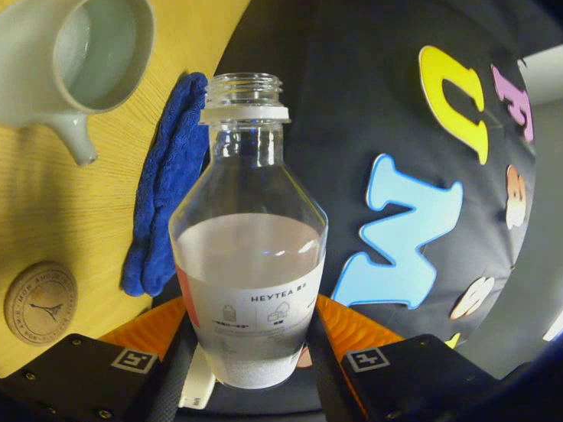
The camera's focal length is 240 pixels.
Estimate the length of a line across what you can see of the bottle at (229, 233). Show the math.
Physical size ~ 5.8 cm
Edge pixels: (172, 245), (325, 215)
Size in pixels = sqrt((325 - 172)**2 + (245 - 215)**2) = 156 px
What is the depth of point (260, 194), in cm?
8.2
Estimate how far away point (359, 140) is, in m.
0.456
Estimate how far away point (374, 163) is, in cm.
45.2
